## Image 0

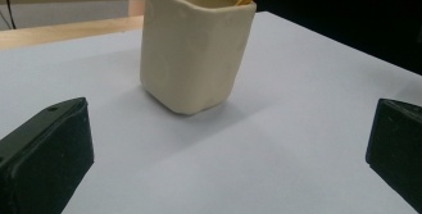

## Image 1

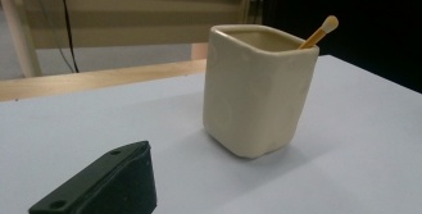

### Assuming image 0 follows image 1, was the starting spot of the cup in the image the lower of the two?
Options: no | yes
yes

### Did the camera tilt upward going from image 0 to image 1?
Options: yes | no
yes

